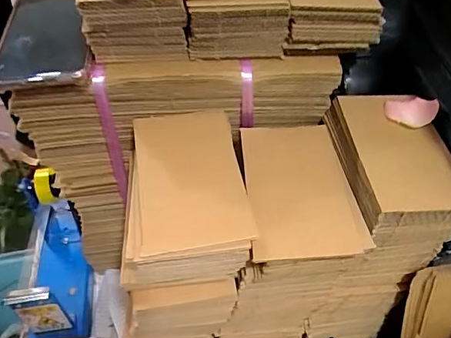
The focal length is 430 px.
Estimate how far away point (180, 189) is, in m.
0.33
